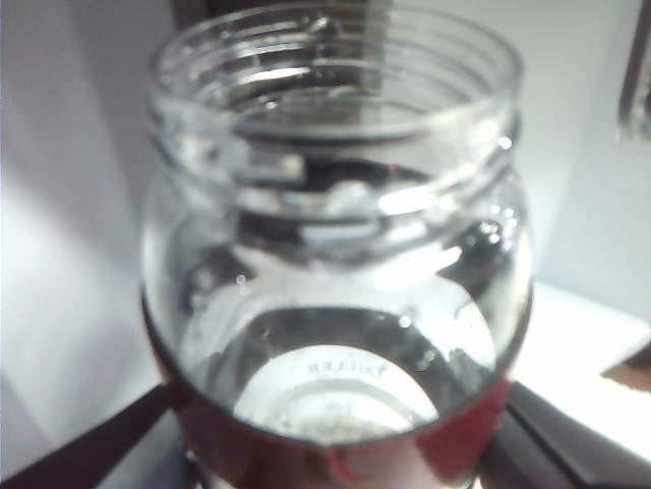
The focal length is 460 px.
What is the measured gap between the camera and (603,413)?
0.729 ft

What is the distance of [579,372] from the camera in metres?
0.225

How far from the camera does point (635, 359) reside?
246mm

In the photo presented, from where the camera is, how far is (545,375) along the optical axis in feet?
0.734

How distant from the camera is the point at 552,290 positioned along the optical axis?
255 mm

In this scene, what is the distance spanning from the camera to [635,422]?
21.9 centimetres
